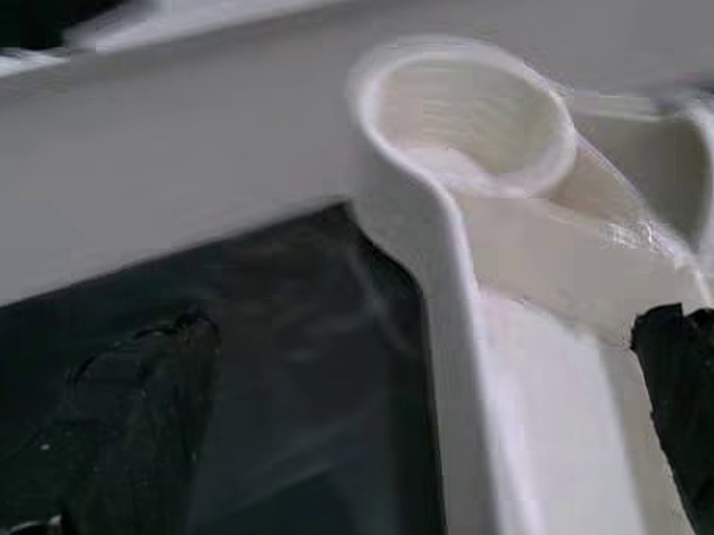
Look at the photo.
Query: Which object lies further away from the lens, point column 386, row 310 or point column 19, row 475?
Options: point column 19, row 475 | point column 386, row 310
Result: point column 386, row 310
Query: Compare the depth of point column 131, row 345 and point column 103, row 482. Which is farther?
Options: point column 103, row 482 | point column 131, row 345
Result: point column 131, row 345
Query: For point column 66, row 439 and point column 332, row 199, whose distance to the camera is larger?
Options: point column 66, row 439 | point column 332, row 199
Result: point column 332, row 199
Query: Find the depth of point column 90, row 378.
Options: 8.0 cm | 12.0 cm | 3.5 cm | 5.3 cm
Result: 8.0 cm
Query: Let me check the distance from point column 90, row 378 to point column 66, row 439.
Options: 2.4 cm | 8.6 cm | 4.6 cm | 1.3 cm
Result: 1.3 cm
